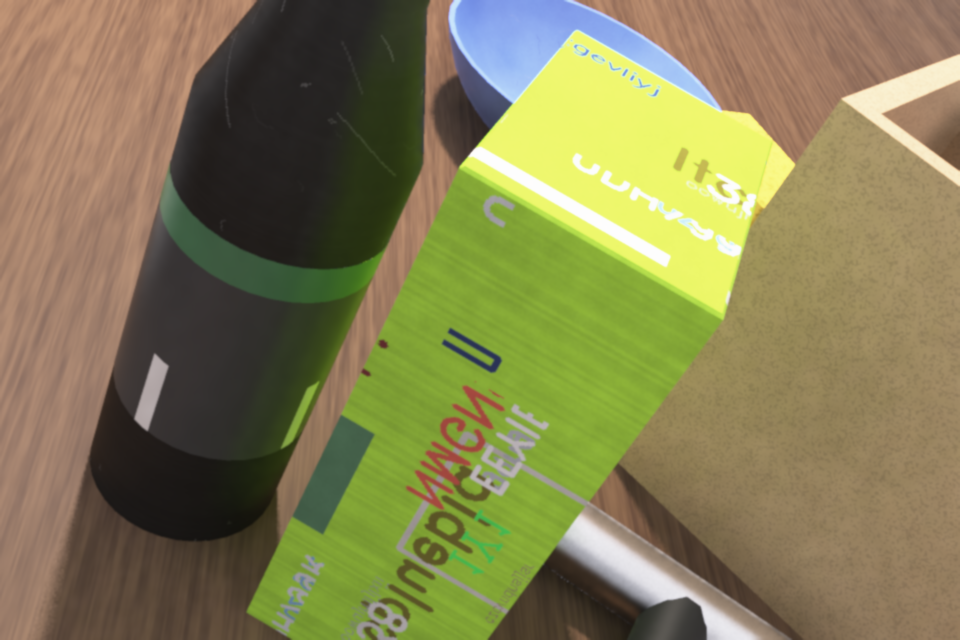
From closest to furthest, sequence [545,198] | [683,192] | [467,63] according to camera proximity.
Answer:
[545,198] → [683,192] → [467,63]

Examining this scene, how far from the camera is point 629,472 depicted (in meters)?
0.44

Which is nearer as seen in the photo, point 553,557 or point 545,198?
point 545,198

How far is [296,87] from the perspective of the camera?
24.6 centimetres

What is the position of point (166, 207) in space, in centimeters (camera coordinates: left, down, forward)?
(7.9, -2.8, 27.8)

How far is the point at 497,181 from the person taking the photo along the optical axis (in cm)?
22.8

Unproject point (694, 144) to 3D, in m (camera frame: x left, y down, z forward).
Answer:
(-0.054, -0.044, 0.280)

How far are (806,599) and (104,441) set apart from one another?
25.5 cm

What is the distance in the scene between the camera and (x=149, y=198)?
1.467 ft

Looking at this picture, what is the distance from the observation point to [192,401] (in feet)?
0.98

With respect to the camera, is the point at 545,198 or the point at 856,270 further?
the point at 856,270

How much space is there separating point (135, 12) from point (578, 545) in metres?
0.35

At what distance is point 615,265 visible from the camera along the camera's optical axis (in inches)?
8.95

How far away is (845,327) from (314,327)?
183 millimetres

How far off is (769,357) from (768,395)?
1.4cm

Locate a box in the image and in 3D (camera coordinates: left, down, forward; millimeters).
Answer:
(520, 353), at (-9, 7, 247)

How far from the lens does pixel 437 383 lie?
259 mm

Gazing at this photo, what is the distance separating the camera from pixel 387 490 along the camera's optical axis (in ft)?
0.93
